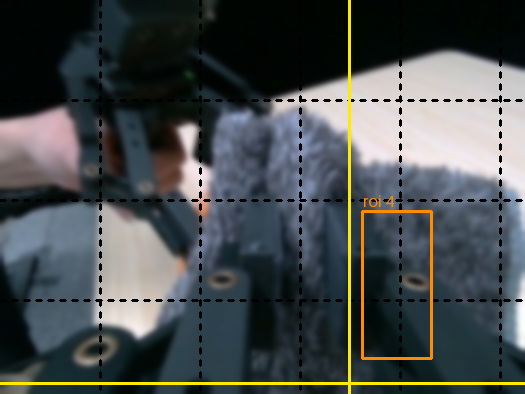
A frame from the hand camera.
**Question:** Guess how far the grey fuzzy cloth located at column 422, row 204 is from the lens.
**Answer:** Around 9.8 cm.

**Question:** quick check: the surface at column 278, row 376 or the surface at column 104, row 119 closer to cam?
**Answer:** The surface at column 278, row 376.

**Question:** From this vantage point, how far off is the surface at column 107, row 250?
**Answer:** Around 33.5 cm.

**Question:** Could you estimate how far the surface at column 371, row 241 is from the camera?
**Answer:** Around 7.3 cm.

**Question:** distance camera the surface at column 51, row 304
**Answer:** Around 117.8 cm.

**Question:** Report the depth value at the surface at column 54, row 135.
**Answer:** Around 22.6 cm.

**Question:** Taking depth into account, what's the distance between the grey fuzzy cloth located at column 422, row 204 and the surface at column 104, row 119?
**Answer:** Around 14.8 cm.

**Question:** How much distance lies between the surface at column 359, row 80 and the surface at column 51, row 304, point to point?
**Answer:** Around 118.3 cm.

